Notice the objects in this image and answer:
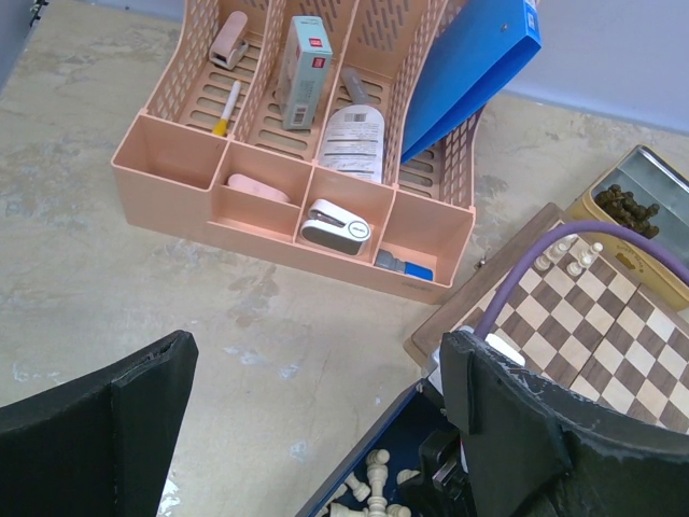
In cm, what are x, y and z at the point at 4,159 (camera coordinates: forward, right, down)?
(45.1, -33.2, -9.6)

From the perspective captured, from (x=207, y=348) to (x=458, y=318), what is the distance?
0.24 meters

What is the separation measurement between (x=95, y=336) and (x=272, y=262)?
17.1cm

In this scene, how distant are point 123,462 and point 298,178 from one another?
36.3cm

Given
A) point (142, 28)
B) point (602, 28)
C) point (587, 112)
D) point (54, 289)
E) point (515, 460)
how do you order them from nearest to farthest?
point (515, 460)
point (54, 289)
point (142, 28)
point (602, 28)
point (587, 112)

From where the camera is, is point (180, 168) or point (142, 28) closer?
point (180, 168)

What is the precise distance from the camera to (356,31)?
0.58 m

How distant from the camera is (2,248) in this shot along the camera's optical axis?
1.342ft

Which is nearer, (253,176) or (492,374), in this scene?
(492,374)

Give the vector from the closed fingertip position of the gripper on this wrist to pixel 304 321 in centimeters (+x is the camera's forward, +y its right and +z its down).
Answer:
(29.9, -3.2, 3.4)

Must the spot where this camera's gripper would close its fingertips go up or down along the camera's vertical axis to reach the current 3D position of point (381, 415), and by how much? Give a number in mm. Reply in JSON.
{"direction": "down", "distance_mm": 114}

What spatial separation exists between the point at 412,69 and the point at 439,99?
5.5 cm

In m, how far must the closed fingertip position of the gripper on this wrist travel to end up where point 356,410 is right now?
0.29

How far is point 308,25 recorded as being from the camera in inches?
18.96

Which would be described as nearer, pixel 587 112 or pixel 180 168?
pixel 180 168

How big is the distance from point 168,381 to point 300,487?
296 mm

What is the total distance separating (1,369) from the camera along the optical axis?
364 millimetres

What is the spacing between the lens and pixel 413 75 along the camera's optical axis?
0.50m

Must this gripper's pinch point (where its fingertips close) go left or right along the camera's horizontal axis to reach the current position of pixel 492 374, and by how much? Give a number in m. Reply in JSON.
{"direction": "right", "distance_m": 0.041}

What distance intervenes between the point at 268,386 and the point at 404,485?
14.0cm

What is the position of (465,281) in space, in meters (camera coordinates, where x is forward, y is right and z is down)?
(0.491, 0.129, 0.025)

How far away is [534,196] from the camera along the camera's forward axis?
61.3 centimetres

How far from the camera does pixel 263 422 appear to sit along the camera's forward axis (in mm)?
393

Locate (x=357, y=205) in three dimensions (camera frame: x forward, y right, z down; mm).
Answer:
(457, 13, -52)

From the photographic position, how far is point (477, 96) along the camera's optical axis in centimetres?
44.2

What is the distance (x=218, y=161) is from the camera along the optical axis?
44.0 cm

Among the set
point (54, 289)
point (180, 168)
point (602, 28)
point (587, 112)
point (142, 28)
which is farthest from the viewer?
point (587, 112)
